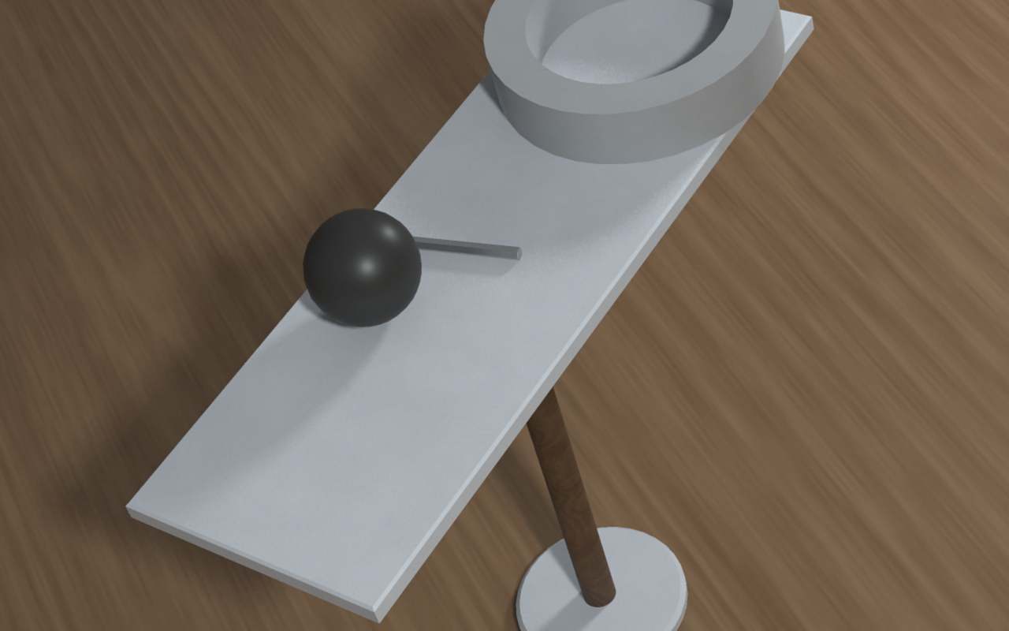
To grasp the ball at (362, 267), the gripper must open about 3.9 cm.
